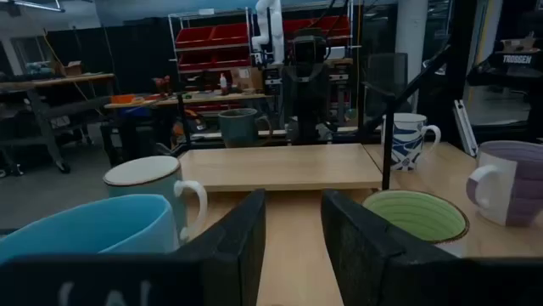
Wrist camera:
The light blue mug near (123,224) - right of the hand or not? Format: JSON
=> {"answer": false}
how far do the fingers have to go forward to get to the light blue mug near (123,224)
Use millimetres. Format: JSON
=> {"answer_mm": 58}
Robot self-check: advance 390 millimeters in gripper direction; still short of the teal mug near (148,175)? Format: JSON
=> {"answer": false}
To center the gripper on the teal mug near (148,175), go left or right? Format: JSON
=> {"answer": "left"}
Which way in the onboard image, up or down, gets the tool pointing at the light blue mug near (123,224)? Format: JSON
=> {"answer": "down"}
